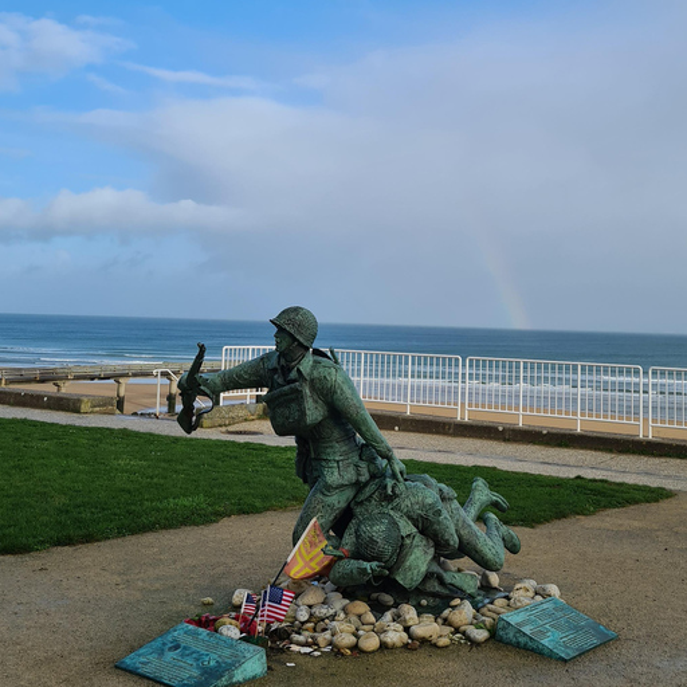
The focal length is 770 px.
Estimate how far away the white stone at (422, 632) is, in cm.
426.6
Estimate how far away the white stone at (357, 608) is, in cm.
452.7
